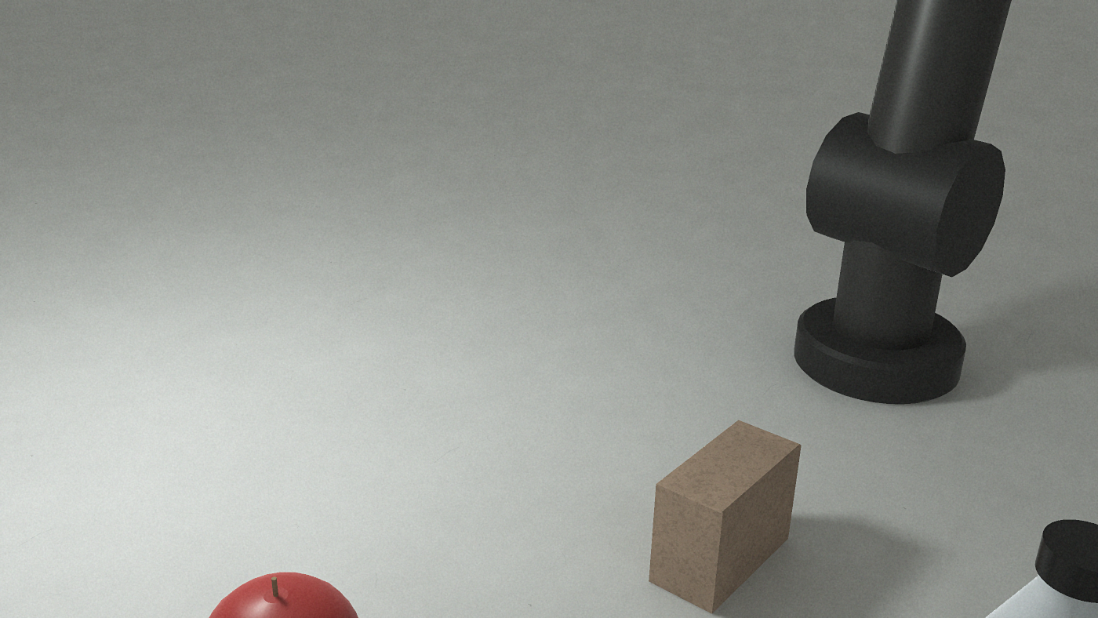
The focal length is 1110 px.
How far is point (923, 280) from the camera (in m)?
0.848
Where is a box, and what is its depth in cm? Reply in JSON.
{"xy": [722, 514], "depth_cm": 61.1}
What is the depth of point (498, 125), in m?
1.534
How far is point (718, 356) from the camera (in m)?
0.930
